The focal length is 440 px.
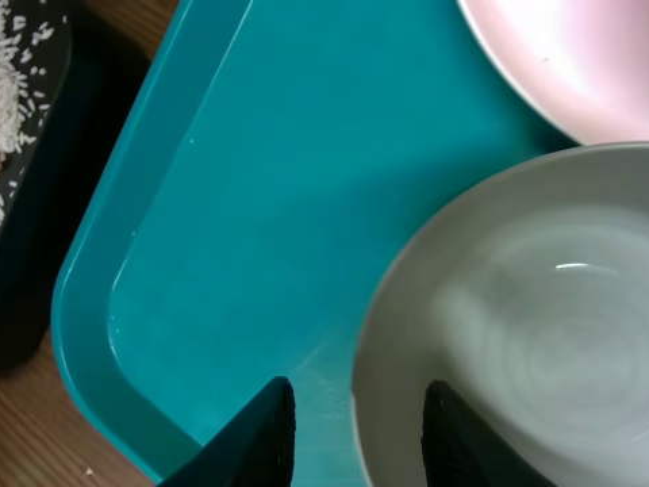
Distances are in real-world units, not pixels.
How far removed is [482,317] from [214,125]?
123mm

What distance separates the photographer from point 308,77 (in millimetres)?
161

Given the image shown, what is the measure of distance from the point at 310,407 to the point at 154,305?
0.260ft

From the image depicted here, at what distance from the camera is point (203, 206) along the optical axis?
0.591 ft

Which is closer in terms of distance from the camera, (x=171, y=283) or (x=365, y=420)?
(x=365, y=420)

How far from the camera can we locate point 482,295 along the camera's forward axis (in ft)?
0.430

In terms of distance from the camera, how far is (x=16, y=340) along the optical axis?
8.02 inches

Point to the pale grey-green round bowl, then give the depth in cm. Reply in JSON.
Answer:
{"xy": [578, 325], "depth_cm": 12.6}

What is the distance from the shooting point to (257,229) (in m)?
0.172

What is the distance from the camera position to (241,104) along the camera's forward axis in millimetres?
172

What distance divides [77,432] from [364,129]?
0.195m

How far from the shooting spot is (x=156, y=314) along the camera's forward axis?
0.191 metres

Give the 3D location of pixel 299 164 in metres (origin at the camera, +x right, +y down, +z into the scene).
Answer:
(-0.009, -0.029, 0.165)

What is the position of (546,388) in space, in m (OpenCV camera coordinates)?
(0.069, 0.045, 0.130)

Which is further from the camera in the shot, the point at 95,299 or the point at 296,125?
the point at 95,299

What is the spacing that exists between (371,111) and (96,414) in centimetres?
16.1

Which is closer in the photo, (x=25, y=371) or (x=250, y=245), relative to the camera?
(x=250, y=245)

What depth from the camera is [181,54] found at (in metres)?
0.169
